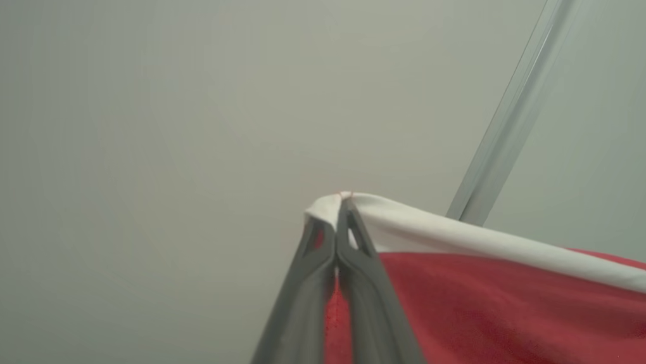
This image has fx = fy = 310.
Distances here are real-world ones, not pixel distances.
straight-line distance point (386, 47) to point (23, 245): 507 millimeters
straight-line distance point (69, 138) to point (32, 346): 283 millimeters
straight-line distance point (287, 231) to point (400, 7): 328 millimeters
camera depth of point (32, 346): 404 millimeters
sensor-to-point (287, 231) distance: 431 millimeters
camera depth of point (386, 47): 399 millimeters
